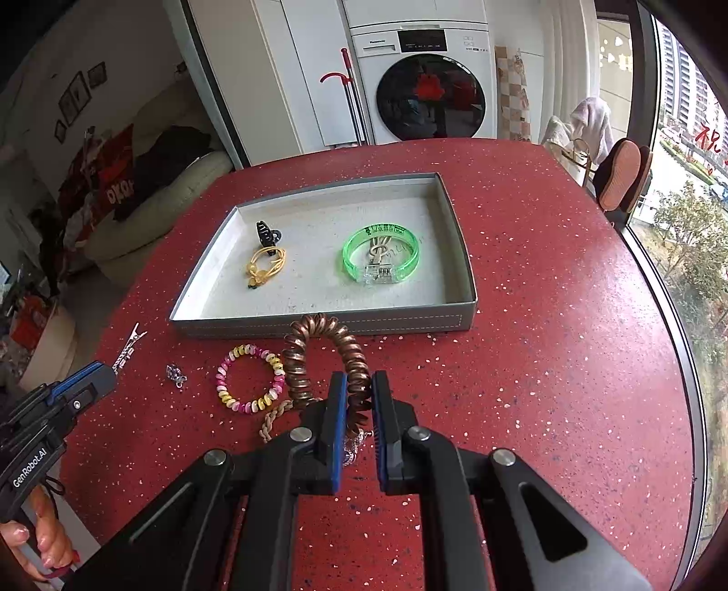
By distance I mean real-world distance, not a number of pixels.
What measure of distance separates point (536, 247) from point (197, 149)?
1484mm

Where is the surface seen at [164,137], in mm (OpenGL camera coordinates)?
(-1007, 914, -1001)

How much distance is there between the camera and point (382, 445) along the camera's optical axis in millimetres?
72

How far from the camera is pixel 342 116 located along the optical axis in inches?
43.72

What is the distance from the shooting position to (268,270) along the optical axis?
30.3cm

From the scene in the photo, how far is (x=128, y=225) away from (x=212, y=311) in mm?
1169

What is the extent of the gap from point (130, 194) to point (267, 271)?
1406mm

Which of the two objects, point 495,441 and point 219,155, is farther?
point 219,155

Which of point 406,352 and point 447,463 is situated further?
point 406,352

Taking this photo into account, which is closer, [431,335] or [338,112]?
[431,335]

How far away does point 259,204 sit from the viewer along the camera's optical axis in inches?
14.28

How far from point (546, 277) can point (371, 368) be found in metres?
0.191

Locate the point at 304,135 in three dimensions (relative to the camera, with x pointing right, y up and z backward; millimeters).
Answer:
(-223, 752, -1015)

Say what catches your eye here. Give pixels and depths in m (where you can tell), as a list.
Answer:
- tray [318,292]: 0.268 m
- translucent green bangle [380,255]
- yellow hair tie [266,263]
- red table [545,281]: 0.225 m

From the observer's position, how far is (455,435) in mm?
169

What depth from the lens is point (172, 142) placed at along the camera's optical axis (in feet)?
3.288

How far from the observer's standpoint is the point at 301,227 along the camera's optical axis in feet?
1.127

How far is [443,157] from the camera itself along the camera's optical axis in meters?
0.412
